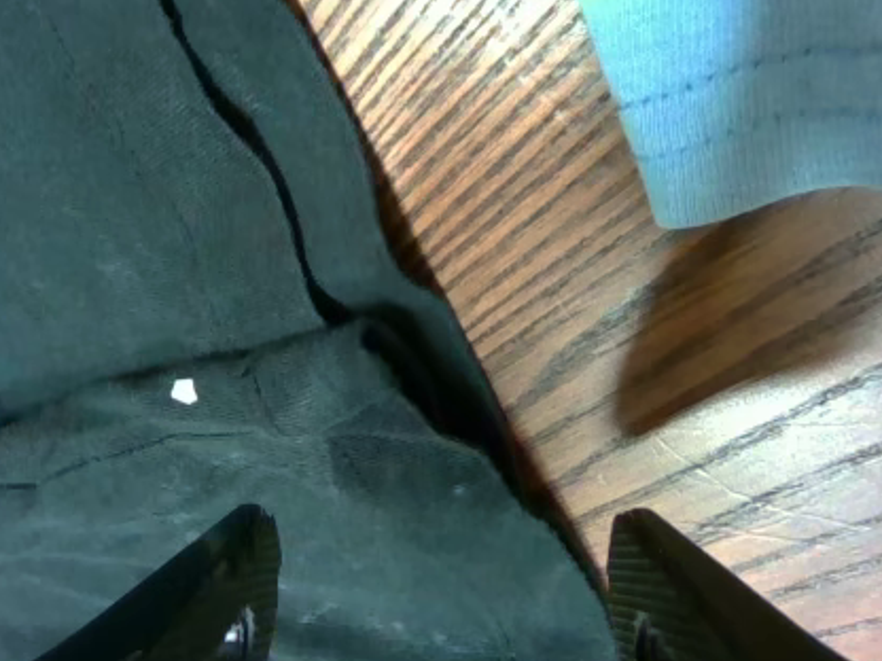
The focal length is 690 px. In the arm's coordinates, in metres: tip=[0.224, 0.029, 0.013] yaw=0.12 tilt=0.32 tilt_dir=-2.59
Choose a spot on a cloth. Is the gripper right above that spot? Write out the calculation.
Cloth: pixel (844, 49)
Where the gripper would land: (482, 429)
Error right in the image: about 0.035 m
Error up in the image: about 0.065 m
Image right, in the arm's axes = (cos(yaw), sin(yaw)) = (cos(0.12), sin(0.12)) = (0.993, 0.120)
Image up, in the arm's axes = (-sin(yaw), cos(yaw)) = (-0.120, 0.993)
Move = error right * image right + error up * image up = 0.035 * (0.993, 0.120) + 0.065 * (-0.120, 0.993) = (0.027, 0.069) m
Goal = tip + move = (0.224, 0.029) + (0.027, 0.069) = (0.251, 0.098) m
Distance to move = sqrt(0.027^2 + 0.069^2) = 0.074 m
Lined up (within 0.02 m)? 0.074 >= 0.02, so no
